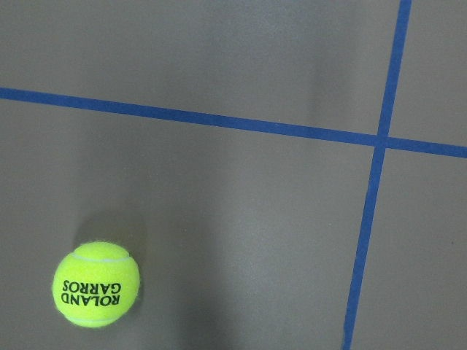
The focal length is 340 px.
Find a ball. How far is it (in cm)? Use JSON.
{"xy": [96, 278], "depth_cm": 26.1}
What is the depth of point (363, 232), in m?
0.313
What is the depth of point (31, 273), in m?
0.324
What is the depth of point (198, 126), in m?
0.306
